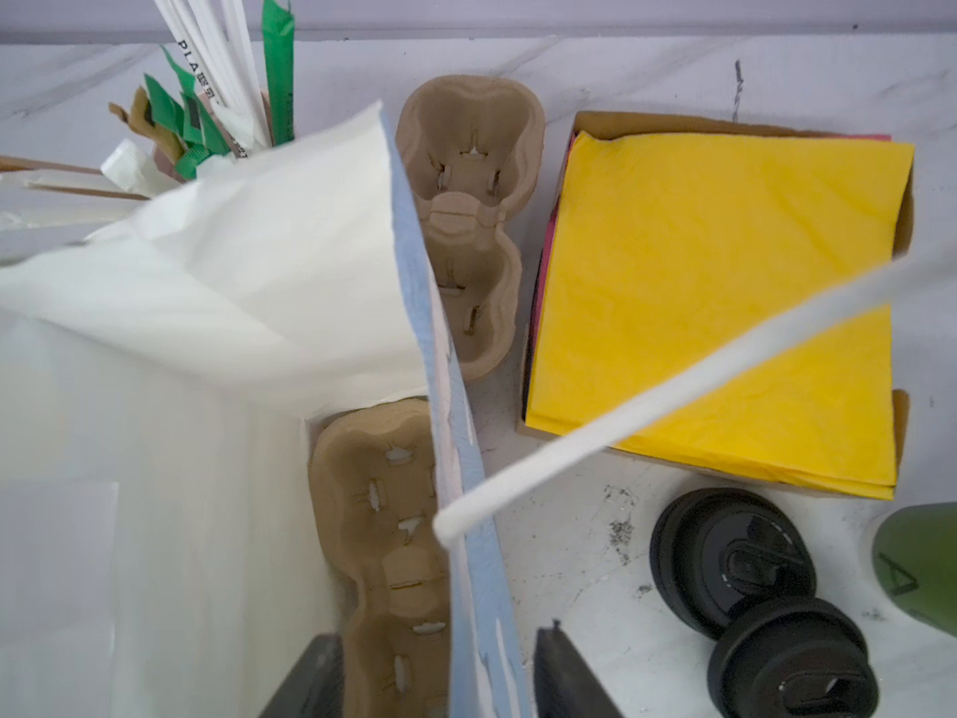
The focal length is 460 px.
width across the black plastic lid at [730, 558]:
9 centimetres
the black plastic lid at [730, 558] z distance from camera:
27 centimetres
